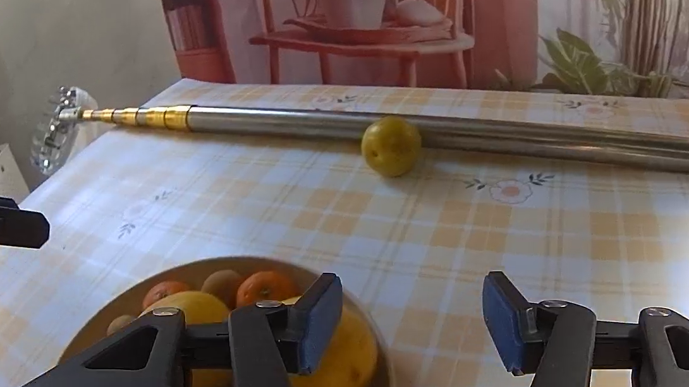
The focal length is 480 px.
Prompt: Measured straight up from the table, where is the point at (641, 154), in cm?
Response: Approx. 1.7 centimeters.

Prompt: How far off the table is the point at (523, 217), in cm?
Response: Approx. 0.0 centimeters.

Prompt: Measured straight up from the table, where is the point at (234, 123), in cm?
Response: Approx. 1.7 centimeters.

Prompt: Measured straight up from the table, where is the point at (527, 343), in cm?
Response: Approx. 12.7 centimeters.

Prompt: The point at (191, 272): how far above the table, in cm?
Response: Approx. 2.5 centimeters.

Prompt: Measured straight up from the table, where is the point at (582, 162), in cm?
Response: Approx. 0.0 centimeters.

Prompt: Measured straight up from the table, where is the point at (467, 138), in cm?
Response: Approx. 1.8 centimeters.

